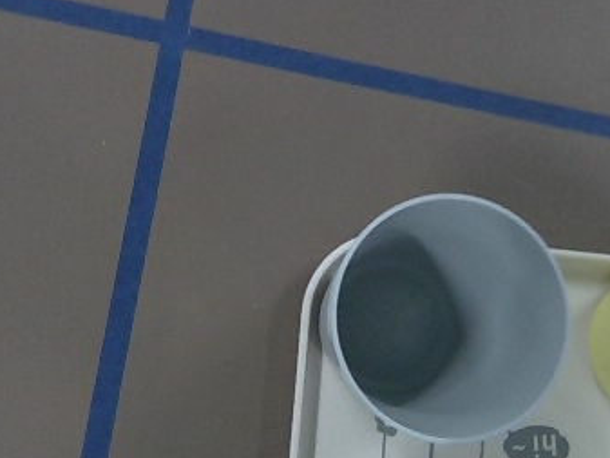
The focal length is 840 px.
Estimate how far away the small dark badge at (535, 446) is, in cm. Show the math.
Real size ≈ 2.8 cm
Opposite edges: (504, 446), (569, 446)
Size in pixels = 569 - 504 = 65 px
Depth = focal length × real size / size in pixels = 840 × 2.8 / 65 = 36.2 cm
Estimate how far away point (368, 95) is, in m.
0.353
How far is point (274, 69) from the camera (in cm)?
34.8
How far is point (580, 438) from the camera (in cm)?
34.9
